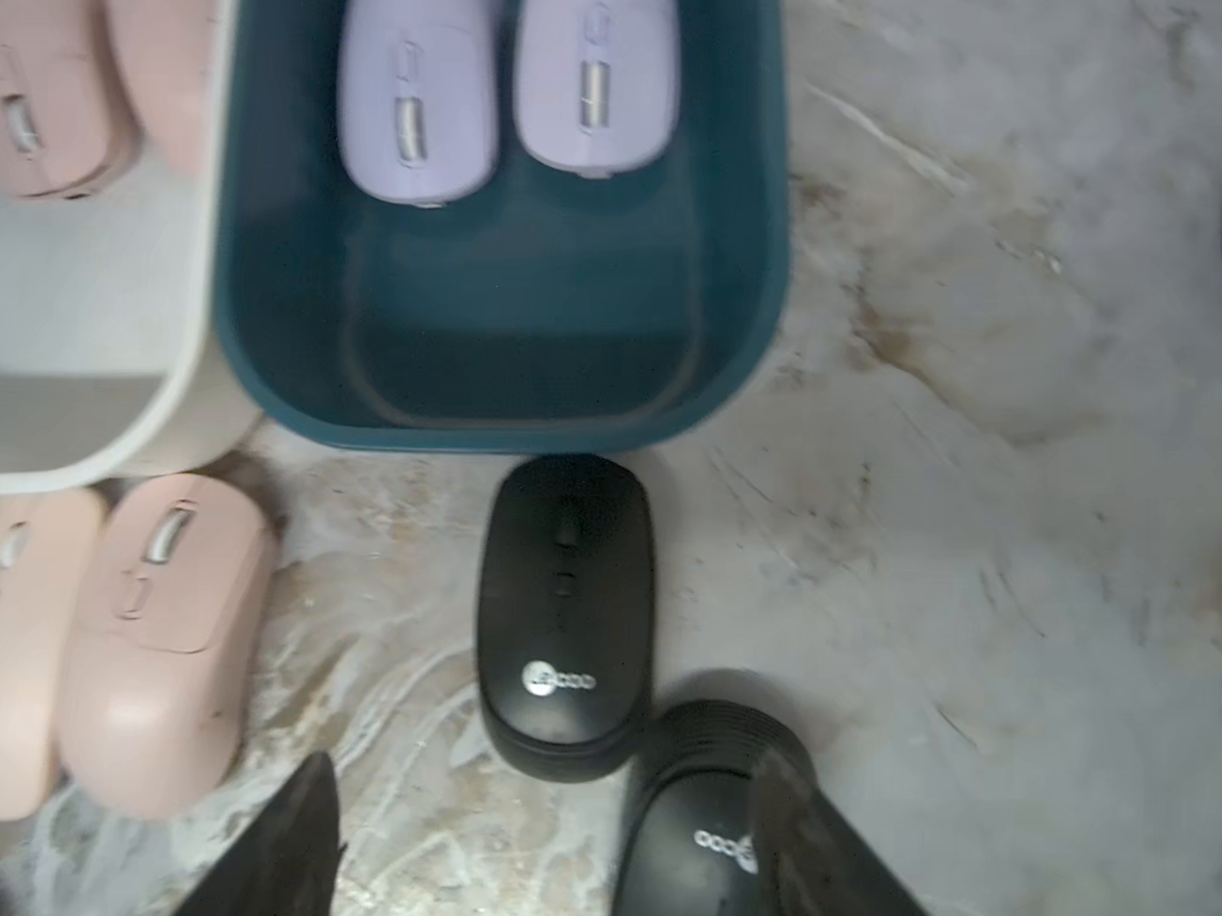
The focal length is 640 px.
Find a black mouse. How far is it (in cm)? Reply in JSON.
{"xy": [564, 639], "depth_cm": 19.3}
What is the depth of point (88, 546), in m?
0.23
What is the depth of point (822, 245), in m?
0.23
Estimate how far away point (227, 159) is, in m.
0.19
